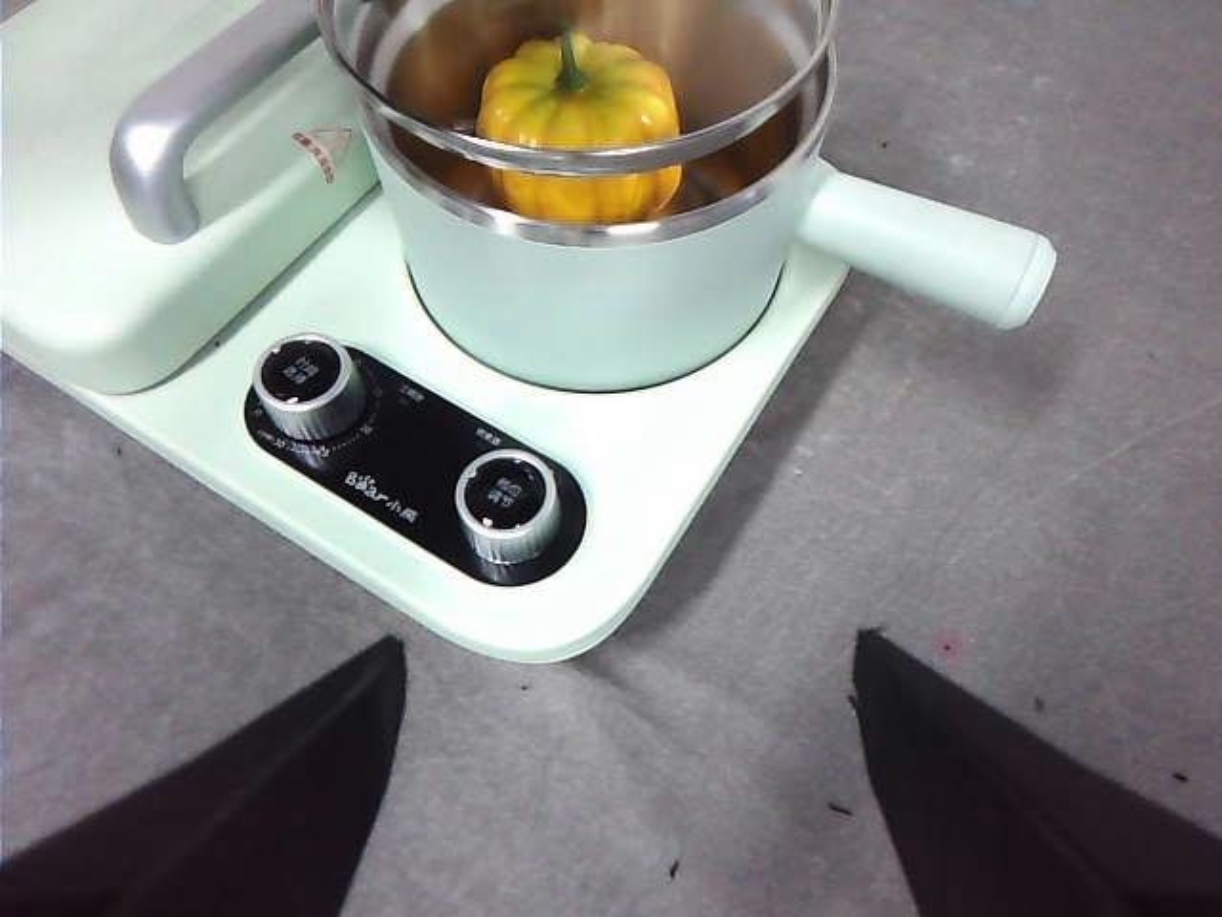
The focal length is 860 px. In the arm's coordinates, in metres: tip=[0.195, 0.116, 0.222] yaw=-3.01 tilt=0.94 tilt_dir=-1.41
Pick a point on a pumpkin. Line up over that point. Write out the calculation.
Pumpkin: at (575, 132)
Where the gripper would land: (642, 866)
Error right in the image ≈ -0.025 m
Error up in the image ≈ 0.226 m
Image right, in the arm's axes = (cos(yaw), sin(yaw)) = (cos(-3.01), sin(-3.01)) = (-0.991, -0.131)
Image up, in the arm's axes = (-sin(yaw), cos(yaw)) = (0.131, -0.991)
Move = error right × image right + error up × image up = -0.025 × (-0.991, -0.131) + 0.226 × (0.131, -0.991) = (0.054, -0.221) m
New position = tip + move = (0.195, 0.116) + (0.054, -0.221) = (0.249, -0.105) m
Length of the move = √(0.054² + (-0.221)²) = 0.228 m
Lined up to begin with (within 0.02 m)? 0.228 ≥ 0.02, so no
